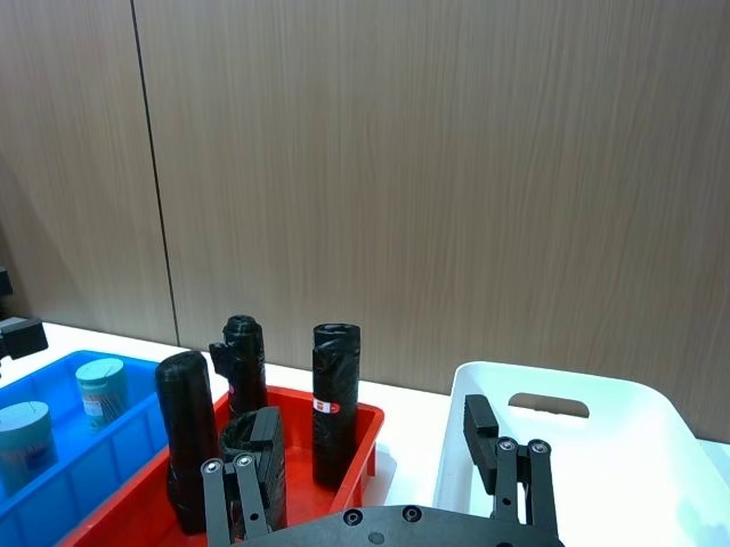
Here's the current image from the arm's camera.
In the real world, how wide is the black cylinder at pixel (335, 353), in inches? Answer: Around 1.6 inches, I'd say.
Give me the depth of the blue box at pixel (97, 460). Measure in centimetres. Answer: Approximately 41.7 centimetres.
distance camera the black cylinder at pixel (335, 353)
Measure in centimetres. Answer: Around 41.4 centimetres.
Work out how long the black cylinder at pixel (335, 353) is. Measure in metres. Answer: About 0.163 metres.
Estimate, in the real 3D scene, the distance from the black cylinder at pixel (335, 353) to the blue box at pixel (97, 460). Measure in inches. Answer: I'd say 9.7 inches.
